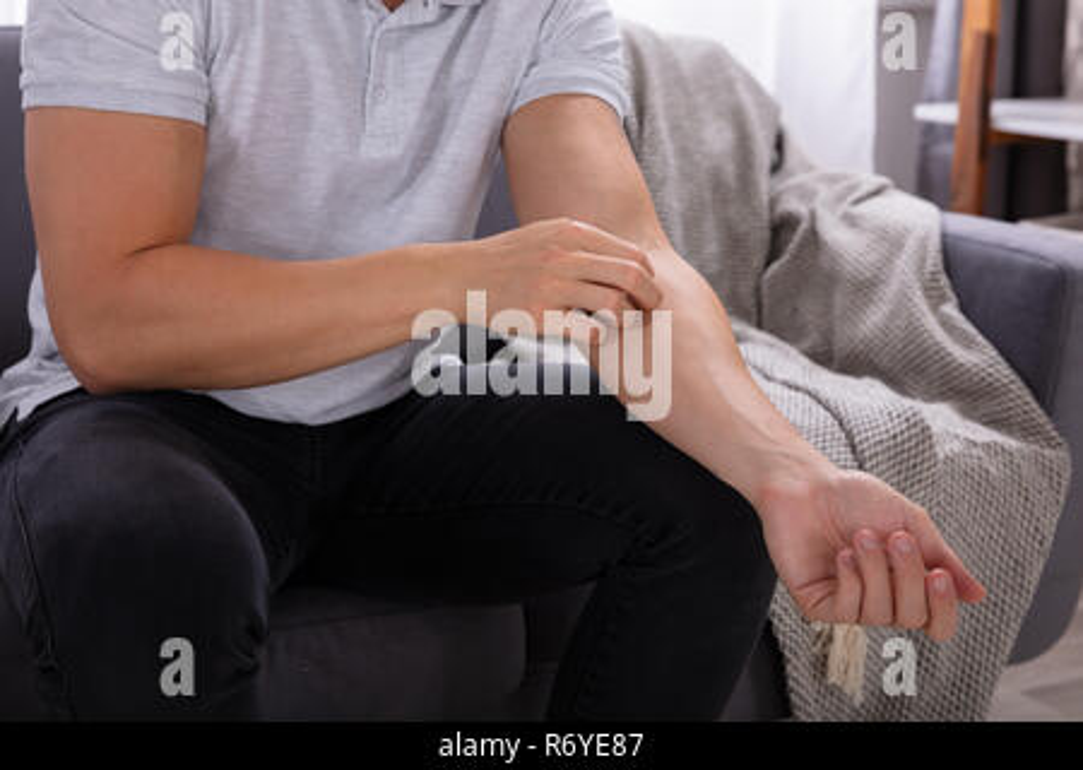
Taking depth into account, the gray knitted blanket near column 855, row 366 and the surface at column 354, row 70 are 58 centimeters apart.
The gray knitted blanket is at a depth of 165 centimeters.
Out of the surface at column 499, row 131 and the surface at column 947, row 321, closest to the camera is the surface at column 499, row 131.
The estimated depth of the surface at column 354, row 70 from the camera is 121 centimeters.
The camera sees the surface at column 412, row 636 at a depth of 126 centimeters.
The direct distance between the surface at column 412, row 636 and the surface at column 499, row 131 works out to 30 centimeters.
